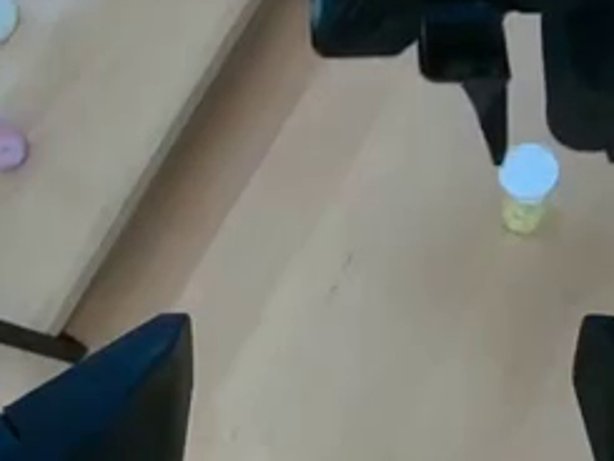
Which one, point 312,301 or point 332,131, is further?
point 332,131

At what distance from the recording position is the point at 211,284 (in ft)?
1.472

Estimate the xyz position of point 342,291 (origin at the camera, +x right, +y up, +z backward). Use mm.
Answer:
(19, -33, -432)

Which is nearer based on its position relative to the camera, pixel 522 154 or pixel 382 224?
pixel 522 154

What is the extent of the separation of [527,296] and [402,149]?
0.106m

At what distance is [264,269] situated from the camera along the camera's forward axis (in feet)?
1.460

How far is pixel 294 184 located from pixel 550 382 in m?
0.172

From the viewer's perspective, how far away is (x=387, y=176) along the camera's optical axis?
44.7cm

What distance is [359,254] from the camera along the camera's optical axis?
43.6cm

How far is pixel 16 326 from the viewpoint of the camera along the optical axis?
1.266 feet

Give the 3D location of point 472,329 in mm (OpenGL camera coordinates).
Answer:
(84, -50, -411)

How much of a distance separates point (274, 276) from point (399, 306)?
0.070m

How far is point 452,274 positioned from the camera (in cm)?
42.2

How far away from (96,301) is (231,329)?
83 mm

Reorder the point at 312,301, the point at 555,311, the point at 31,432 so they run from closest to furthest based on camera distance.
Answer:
the point at 31,432 < the point at 555,311 < the point at 312,301

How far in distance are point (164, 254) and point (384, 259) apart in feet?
0.411

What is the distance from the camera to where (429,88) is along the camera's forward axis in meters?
0.458

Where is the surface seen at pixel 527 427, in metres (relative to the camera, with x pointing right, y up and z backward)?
(0.106, -0.095, -0.391)

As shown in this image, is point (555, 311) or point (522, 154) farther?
point (555, 311)

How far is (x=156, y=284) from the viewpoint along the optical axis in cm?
45.6

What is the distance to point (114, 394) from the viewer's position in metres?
0.081

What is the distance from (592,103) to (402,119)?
0.259m

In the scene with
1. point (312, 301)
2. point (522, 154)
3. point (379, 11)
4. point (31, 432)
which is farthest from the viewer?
point (312, 301)
